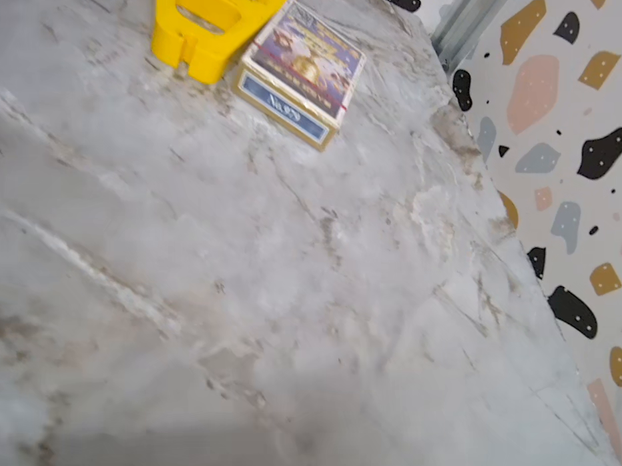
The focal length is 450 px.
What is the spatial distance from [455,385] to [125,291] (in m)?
0.154

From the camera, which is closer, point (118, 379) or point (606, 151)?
point (118, 379)

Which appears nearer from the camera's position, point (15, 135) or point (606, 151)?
point (15, 135)

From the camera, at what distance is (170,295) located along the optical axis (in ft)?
0.558

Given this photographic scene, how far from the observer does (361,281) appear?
22.0 centimetres

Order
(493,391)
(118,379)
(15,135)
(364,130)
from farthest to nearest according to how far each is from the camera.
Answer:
1. (364,130)
2. (493,391)
3. (15,135)
4. (118,379)

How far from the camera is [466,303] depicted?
25.1cm

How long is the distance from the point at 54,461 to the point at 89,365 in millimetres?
28

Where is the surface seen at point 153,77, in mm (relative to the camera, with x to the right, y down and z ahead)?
(-76, -68, 233)

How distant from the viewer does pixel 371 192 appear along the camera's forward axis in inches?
10.49

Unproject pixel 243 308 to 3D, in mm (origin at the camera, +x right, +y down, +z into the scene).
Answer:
(-27, 29, 181)

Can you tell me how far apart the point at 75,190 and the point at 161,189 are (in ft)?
0.107

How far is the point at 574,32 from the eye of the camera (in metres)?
0.391

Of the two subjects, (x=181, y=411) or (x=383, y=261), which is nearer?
(x=181, y=411)

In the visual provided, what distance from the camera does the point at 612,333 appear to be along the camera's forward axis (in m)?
0.318

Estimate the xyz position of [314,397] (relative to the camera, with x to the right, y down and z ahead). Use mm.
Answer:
(2, 62, 172)

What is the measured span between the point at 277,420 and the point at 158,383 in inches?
1.73

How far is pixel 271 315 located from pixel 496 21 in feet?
1.351

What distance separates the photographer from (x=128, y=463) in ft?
0.430

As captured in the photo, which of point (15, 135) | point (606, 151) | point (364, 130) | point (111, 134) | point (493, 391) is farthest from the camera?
point (606, 151)

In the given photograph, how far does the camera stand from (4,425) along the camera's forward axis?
0.405 ft

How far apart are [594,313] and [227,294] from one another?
29.6 centimetres

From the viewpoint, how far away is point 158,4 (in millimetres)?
242
